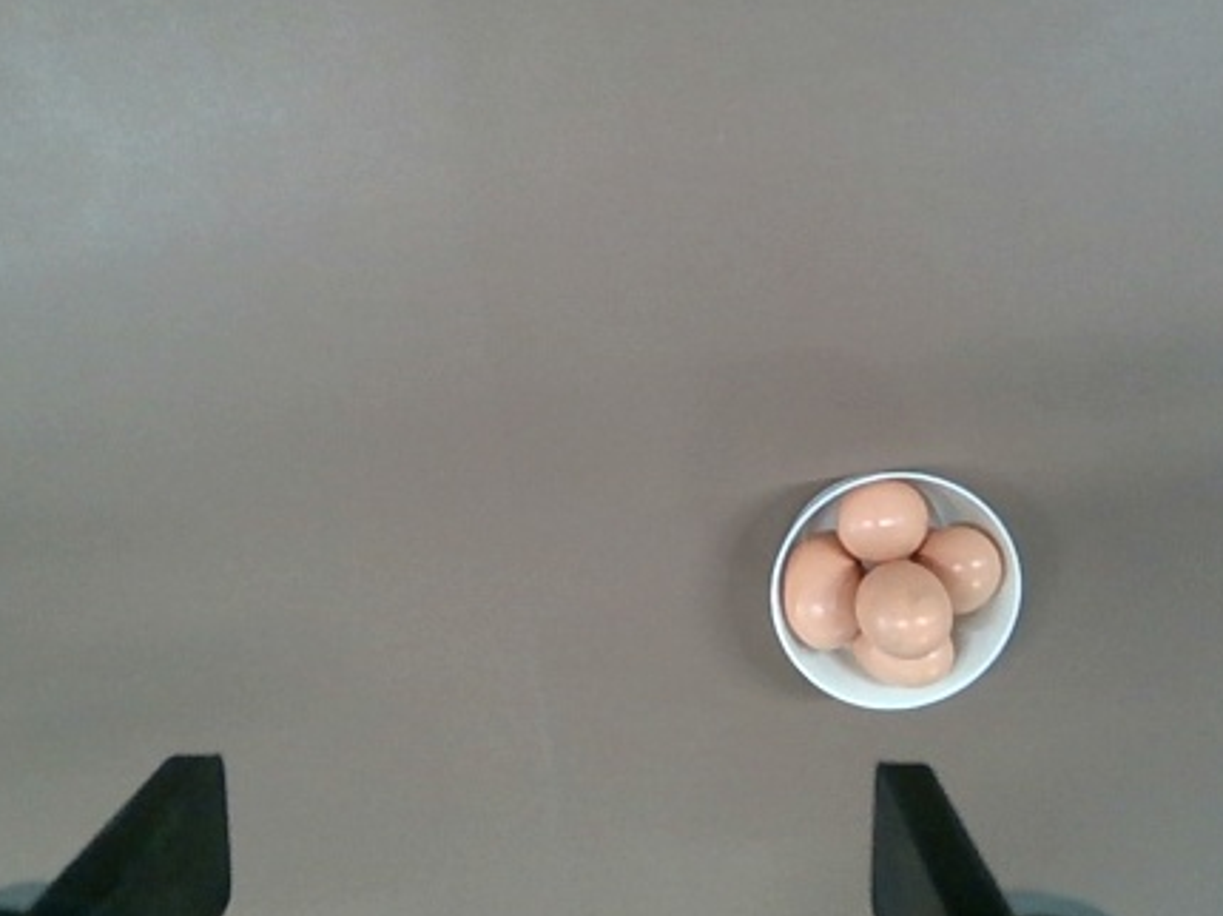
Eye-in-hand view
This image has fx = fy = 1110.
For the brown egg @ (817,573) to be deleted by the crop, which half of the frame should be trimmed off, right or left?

Right.

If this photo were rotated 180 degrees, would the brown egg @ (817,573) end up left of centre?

Yes.

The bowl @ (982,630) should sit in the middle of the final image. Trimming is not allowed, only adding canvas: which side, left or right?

Right.

